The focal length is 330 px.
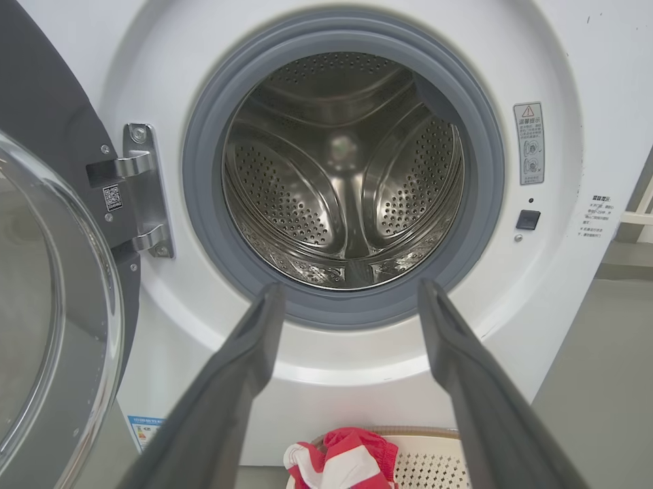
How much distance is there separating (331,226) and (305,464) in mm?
491

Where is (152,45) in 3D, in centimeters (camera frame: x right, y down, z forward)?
(-15.6, -17.9, 31.2)

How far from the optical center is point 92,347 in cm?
23.5

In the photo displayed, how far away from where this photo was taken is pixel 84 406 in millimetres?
232

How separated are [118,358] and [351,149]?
0.581m

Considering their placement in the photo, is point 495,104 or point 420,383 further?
point 420,383

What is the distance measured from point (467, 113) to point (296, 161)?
44.5 cm

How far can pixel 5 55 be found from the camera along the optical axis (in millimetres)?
212

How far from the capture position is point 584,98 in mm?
293

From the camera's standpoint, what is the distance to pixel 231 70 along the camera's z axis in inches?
12.47

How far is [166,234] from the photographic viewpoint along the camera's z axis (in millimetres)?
383

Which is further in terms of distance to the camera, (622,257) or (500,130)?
(622,257)

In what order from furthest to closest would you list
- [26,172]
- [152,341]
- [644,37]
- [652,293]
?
[652,293] > [152,341] > [644,37] > [26,172]

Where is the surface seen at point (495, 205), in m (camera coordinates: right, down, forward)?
(0.186, -0.043, 0.355)

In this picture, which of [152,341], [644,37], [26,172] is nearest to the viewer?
[26,172]

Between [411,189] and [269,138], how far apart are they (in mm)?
315

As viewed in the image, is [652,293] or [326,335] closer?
[326,335]

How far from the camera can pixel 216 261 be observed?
1.302 ft

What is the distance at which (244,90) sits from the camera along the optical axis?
32.4 centimetres

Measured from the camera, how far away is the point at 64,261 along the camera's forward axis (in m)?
0.233

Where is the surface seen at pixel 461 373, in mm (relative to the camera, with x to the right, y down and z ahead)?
(30, 29, 69)

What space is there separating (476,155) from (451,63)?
0.302ft

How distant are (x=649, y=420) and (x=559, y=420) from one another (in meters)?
0.226
